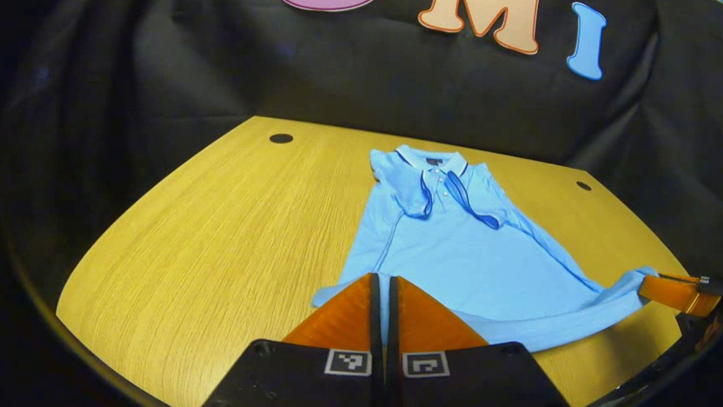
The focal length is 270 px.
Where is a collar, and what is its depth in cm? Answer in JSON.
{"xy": [420, 156], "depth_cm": 56.6}
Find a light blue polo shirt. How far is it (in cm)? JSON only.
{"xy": [446, 235], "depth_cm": 35.2}
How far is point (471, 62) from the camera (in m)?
0.574
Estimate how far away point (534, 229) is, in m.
0.369
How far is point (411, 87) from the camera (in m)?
0.610
